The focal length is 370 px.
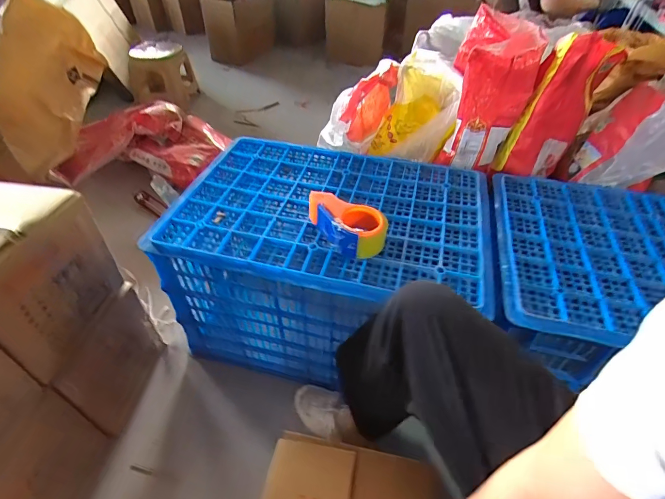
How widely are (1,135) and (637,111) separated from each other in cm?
199.4

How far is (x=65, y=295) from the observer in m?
0.669

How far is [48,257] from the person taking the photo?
62.1cm

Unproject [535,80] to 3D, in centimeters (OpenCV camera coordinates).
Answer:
(45.6, -38.0, 84.1)

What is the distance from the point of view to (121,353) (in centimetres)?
82.8

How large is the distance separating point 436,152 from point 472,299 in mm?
557

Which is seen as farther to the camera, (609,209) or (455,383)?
(609,209)

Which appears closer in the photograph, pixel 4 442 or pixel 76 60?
pixel 4 442

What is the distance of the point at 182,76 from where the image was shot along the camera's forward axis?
81.71 inches

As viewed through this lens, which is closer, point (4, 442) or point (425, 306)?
point (425, 306)

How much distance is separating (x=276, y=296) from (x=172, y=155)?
101.5 centimetres

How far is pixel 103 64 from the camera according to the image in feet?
5.789

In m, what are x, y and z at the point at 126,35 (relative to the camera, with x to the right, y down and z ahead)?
(-1.260, -1.304, 2.285)

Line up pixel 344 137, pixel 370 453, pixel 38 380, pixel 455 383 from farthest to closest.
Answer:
1. pixel 344 137
2. pixel 38 380
3. pixel 370 453
4. pixel 455 383

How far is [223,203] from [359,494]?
1.972 feet

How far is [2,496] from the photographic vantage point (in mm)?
574

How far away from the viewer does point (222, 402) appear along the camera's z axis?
0.889 m

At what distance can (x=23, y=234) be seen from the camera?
57.8 centimetres

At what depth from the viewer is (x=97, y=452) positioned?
2.544 feet

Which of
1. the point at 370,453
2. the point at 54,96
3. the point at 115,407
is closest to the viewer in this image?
the point at 370,453

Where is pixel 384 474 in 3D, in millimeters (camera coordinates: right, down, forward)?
(74, 319, 531)

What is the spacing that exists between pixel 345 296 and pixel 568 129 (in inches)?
28.12

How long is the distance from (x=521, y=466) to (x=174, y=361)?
872 mm
